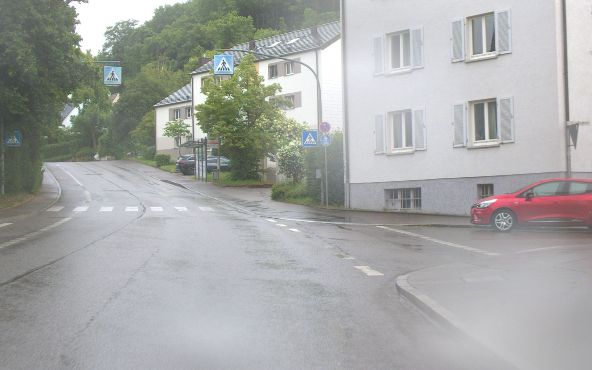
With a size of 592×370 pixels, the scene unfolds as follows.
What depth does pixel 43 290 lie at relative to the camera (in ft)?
42.9

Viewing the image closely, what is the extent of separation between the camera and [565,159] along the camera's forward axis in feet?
103

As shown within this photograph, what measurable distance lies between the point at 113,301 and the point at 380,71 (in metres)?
26.4

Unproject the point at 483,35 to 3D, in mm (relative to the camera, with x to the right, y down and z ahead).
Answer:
(6152, -4715, 34400)

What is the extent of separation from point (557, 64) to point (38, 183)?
94.9 feet

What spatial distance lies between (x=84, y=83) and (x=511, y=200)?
76.1 ft

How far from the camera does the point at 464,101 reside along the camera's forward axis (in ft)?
113

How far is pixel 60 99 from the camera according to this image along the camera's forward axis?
140ft

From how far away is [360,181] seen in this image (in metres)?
38.3

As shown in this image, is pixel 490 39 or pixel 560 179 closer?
pixel 560 179

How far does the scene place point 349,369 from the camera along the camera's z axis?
8.06 metres

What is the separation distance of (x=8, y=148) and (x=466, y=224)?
22028 millimetres

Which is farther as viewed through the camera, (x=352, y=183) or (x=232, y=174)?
(x=232, y=174)

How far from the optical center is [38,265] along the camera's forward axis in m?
16.3

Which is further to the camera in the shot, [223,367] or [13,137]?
[13,137]

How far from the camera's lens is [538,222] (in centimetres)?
2743

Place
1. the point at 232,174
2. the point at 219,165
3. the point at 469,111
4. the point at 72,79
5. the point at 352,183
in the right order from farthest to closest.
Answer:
the point at 219,165 > the point at 232,174 > the point at 72,79 > the point at 352,183 > the point at 469,111

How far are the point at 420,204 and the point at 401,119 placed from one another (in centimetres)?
307

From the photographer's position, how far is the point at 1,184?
38950 millimetres

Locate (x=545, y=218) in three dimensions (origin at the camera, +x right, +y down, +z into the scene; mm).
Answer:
(6516, 961, 27379)

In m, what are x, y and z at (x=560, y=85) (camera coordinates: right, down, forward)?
(7.95, -2.84, 31.56)

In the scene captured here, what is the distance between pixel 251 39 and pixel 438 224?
12949mm

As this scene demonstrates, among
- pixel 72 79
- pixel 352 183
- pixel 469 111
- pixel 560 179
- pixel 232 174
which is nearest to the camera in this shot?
pixel 560 179
